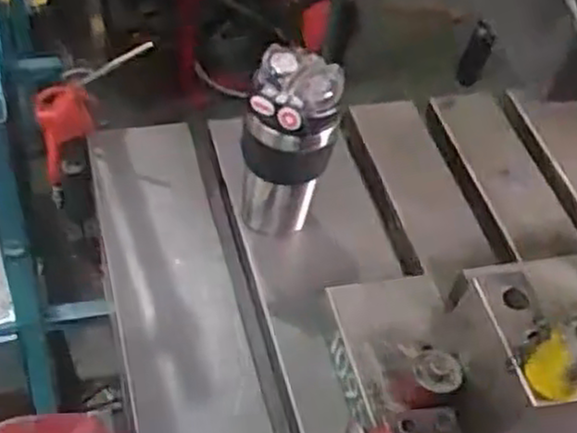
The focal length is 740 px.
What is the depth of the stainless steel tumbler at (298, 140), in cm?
67.4
